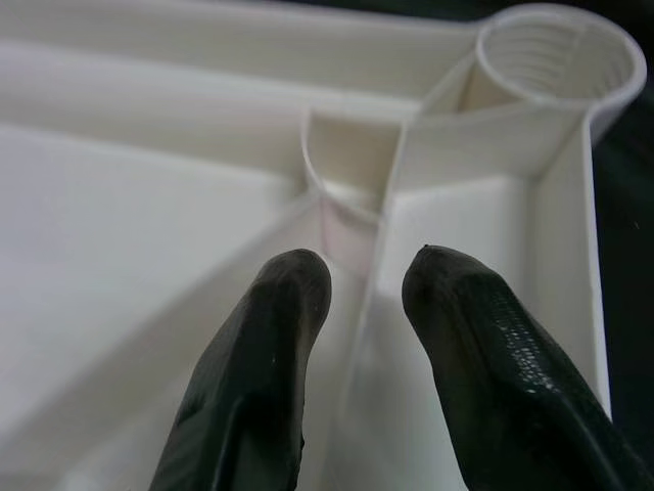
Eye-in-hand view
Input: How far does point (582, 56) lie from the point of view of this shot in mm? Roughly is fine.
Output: 150 mm.
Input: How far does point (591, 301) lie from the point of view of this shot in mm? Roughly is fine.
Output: 94 mm.
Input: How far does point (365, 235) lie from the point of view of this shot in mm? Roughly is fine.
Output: 132 mm.
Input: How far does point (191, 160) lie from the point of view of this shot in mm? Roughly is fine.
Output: 161 mm.
